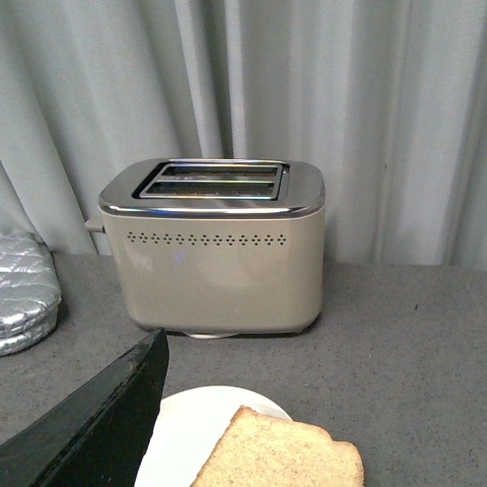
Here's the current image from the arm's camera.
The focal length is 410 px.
- What's the horizontal offset of the bread from the tool tip in this view, in meters?
- left: 0.03m
- Give the two-axis move, ignoring depth, that centers the gripper on the plate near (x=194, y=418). I need it in meters.
- left: 0.11m, down: 0.28m
- If I wanted my jaws lined up with the toaster, how far would I slide sideways, in meters?
- left: 0.09m
